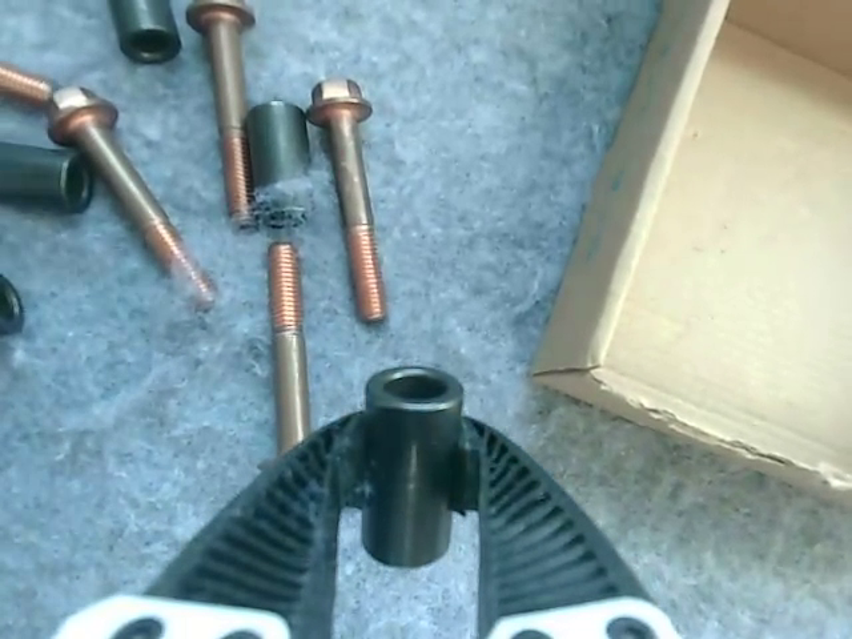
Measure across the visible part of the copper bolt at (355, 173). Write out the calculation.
True size ~ 6.3 cm
Endpoints: (331, 80), (383, 280)
Size in pixels = sqrt((383 - 331)**2 + (280 - 80)**2) = 207 px
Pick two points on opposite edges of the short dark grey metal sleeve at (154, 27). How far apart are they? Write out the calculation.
True size ~ 1.8 cm
Endpoints: (117, 35), (176, 23)
Size in pixels = sqrt((176 - 117)**2 + (35 - 23)**2) = 60 px
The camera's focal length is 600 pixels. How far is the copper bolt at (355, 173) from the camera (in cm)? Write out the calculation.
Distance = focal length * true size / size in pixels = 600 * 6.3 / 207 = 18.3 cm
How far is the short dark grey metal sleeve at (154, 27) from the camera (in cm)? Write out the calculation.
Distance = focal length * true size / size in pixels = 600 * 1.8 / 60 = 18.0 cm
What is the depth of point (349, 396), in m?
0.18
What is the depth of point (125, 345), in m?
0.18
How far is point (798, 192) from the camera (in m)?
0.21
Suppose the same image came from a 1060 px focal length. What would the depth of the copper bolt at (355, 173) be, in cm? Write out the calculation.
Distance = focal length * true size / size in pixels = 1060 * 6.3 / 207 = 32.3 cm
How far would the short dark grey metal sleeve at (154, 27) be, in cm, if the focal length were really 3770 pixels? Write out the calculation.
Distance = focal length * true size / size in pixels = 3770 * 1.8 / 60 = 113.1 cm
